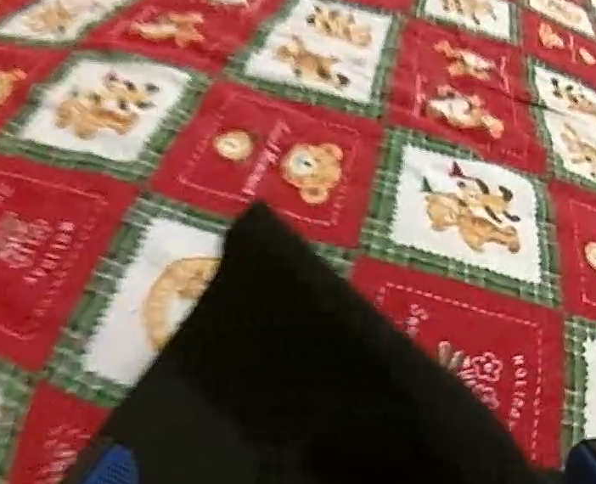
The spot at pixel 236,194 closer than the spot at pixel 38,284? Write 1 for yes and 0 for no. 0
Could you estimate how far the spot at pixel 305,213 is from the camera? The depth is 22.8 centimetres.
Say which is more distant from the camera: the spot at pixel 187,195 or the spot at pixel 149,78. The spot at pixel 149,78 is further away.
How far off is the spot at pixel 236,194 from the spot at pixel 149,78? roughly 10.0 centimetres
